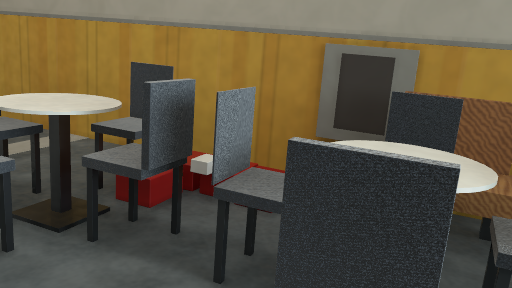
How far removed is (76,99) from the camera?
2936mm

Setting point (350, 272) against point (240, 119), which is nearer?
point (350, 272)

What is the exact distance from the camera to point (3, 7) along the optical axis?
5.312 meters

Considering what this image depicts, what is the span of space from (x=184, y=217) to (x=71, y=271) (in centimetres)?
92.4

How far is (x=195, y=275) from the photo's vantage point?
7.713ft

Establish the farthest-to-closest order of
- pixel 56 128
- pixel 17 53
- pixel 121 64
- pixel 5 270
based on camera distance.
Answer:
pixel 17 53 → pixel 121 64 → pixel 56 128 → pixel 5 270

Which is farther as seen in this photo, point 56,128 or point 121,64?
point 121,64

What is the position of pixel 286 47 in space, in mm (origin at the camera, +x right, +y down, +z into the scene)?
(267, -845, 3907)

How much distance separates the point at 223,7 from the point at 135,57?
113.0 centimetres

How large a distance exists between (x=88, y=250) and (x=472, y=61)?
2944mm

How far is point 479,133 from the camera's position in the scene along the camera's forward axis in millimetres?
3090

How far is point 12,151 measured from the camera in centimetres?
430.3

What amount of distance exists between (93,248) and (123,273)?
1.139 ft

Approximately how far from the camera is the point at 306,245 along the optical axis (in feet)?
3.961

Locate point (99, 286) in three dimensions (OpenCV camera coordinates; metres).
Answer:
(-0.766, 0.697, 2.182)

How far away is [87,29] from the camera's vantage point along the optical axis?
4.812 metres

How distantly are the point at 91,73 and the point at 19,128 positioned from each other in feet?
6.442

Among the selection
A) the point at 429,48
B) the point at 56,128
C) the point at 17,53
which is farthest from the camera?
the point at 17,53

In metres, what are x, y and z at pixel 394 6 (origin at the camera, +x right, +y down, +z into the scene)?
(1.085, -1.077, 3.494)

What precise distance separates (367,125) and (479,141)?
2.877ft

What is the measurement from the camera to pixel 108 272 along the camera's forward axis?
2.314 meters

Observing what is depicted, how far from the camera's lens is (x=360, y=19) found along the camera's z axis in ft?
11.872
